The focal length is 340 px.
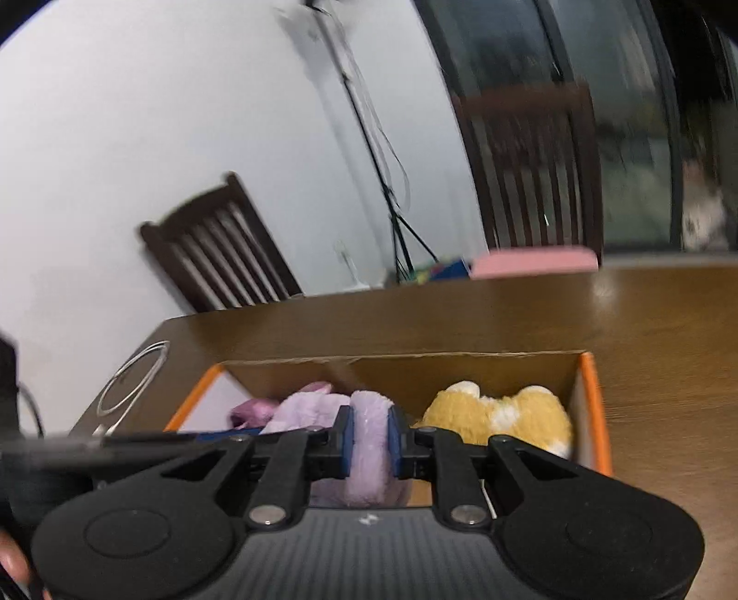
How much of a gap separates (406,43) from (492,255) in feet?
3.636

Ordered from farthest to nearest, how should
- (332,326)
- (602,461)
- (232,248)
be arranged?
(232,248)
(332,326)
(602,461)

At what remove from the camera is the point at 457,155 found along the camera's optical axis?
1.435m

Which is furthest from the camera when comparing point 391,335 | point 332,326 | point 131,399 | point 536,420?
point 131,399

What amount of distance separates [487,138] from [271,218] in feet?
2.497

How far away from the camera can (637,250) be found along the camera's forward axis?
1447mm

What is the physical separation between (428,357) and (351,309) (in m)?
0.240

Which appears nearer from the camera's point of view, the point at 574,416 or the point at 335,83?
the point at 574,416

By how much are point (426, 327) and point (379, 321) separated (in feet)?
0.211

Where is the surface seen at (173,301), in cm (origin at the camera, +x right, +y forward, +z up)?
(-50.3, 77.4, 8.3)

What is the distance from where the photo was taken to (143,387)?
0.508 metres

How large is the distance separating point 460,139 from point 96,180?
145.3 centimetres

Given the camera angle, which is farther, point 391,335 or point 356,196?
point 356,196

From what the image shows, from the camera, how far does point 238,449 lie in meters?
0.086

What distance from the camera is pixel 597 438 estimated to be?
0.137 meters

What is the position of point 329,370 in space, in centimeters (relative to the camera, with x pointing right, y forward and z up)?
(-3.2, 27.1, -2.9)

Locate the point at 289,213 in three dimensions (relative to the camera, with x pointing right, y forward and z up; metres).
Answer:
(-0.306, 1.220, 0.457)

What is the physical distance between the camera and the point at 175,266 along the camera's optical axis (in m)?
0.696

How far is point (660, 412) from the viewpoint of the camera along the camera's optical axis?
185 mm

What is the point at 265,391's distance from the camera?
32.0 cm

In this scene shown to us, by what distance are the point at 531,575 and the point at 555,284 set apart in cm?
37.4

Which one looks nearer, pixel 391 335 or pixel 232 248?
pixel 391 335

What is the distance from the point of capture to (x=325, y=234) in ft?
4.699
